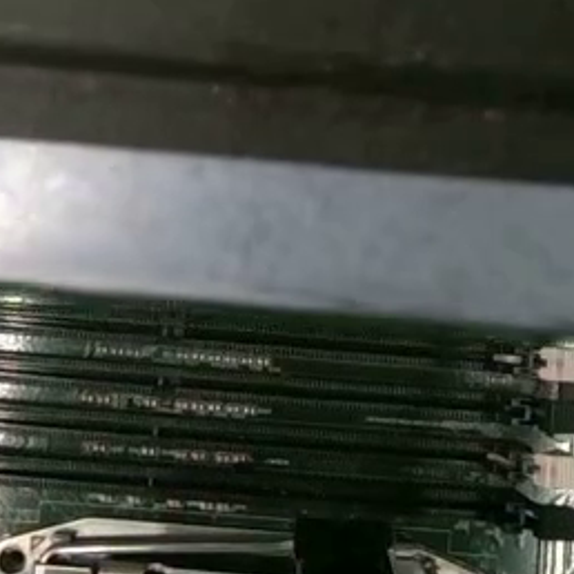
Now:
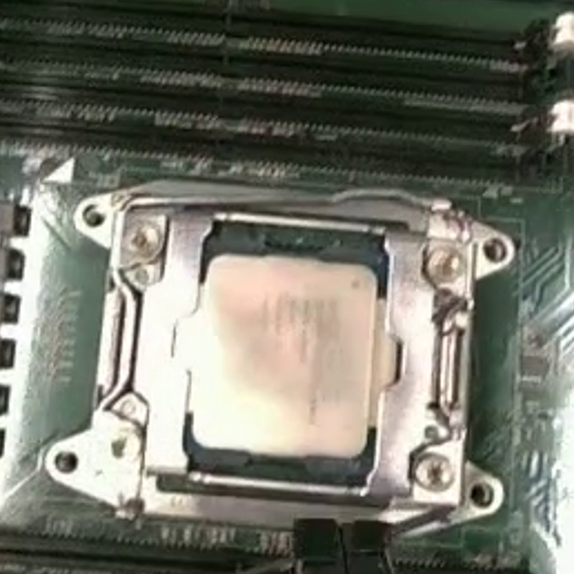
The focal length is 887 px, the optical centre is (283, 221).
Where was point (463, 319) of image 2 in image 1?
out of view
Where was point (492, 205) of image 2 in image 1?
[464, 539]
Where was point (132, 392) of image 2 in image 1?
out of view
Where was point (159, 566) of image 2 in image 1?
out of view
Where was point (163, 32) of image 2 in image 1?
[90, 341]
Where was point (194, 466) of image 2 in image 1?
out of view
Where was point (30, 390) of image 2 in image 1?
out of view
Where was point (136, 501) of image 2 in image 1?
out of view
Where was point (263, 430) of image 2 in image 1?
out of view
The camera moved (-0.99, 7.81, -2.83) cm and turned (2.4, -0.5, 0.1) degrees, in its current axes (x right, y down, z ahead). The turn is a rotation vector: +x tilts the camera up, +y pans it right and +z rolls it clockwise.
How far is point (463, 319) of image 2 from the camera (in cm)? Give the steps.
Match in image 1: out of view, so can't triangulate
Estimated depth ≈ 19.9 cm
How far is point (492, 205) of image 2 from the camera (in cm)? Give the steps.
Match in image 1: (464, 539)
Lens distortion: small
Without the rotation = (464, 539) rotated by (-2.4, 0.5, -0.1) degrees = (476, 582)
Shift in y = 582 − 205 = 377 px
Pixels from centre = 582 − 221 = 361 px
Depth = (focal length × move down − pixels from centre × move ahead) ÷ shift = (887 × 7.81 − 361 × (-2.83)) ÷ 377 = (6927.47 − (-1021.63)) ÷ 377 = 7949.1 ÷ 377 = 21.1 cm
